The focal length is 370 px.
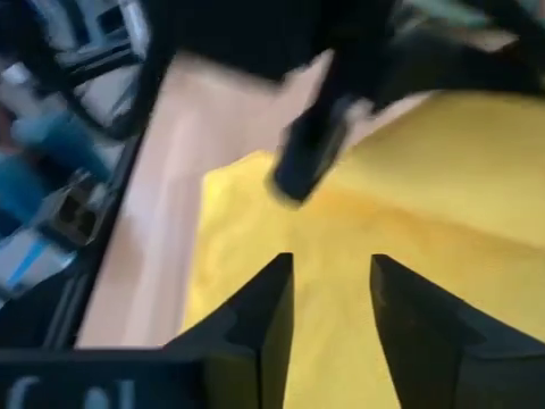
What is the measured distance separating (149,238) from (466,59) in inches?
12.15

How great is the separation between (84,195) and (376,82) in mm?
341

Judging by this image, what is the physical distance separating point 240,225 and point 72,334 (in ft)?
0.537

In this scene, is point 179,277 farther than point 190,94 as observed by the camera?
No

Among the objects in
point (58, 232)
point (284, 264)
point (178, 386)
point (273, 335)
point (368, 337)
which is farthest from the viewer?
point (58, 232)

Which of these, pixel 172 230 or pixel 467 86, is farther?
pixel 172 230

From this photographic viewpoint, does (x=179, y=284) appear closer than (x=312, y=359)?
No

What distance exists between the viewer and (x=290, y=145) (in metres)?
0.163

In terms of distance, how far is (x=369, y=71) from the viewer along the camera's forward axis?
0.136 m

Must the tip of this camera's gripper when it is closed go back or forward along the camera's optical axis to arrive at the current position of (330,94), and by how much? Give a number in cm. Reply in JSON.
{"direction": "forward", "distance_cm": 3.8}

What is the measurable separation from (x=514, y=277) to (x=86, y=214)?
1.218 feet

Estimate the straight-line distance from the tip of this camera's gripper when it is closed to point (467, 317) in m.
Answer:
0.047

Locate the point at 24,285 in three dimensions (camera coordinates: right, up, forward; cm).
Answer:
(-23.8, -7.8, 37.4)

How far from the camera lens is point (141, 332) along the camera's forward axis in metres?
0.293

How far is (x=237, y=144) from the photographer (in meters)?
0.402

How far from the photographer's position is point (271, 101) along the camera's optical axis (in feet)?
1.415

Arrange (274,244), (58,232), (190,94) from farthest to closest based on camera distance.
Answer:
1. (190,94)
2. (58,232)
3. (274,244)

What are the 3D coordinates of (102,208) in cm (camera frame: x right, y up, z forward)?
(-17.5, -0.4, 39.8)

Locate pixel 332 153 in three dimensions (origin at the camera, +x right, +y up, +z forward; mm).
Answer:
(26, 22, 159)

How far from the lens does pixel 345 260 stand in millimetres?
262

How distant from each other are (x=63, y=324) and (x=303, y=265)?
212 millimetres

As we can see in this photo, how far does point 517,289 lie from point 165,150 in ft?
1.250

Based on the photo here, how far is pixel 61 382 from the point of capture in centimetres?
3.7

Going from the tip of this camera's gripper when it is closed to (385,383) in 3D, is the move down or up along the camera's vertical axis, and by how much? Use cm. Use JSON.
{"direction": "down", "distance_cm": 8.3}

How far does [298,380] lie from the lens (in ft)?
0.734

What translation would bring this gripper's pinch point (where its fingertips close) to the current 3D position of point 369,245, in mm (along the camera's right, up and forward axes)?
(51, -12, 155)

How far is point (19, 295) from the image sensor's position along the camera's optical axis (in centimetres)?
36.8
